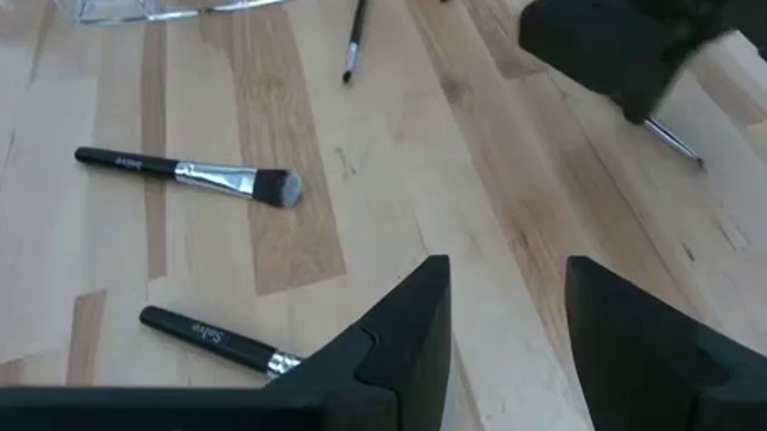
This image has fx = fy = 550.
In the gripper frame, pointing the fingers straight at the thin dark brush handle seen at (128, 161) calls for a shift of 20.0 cm left and 4.4 cm down.
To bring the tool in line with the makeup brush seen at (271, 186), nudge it left.
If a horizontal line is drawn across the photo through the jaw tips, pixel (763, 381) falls below it.
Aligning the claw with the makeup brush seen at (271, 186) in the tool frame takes 11.4 cm left and 5.4 cm down.
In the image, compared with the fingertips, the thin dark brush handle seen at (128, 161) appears higher.
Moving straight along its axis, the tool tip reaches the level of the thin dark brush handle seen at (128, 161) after 20.0 cm.
